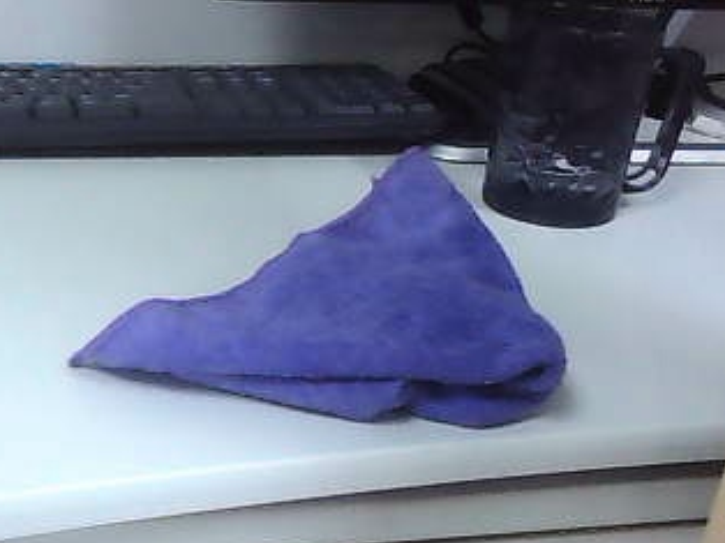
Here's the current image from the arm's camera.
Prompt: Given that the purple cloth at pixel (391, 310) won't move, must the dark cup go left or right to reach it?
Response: left

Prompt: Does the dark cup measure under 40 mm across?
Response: No.

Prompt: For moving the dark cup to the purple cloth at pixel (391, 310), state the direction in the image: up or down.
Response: down

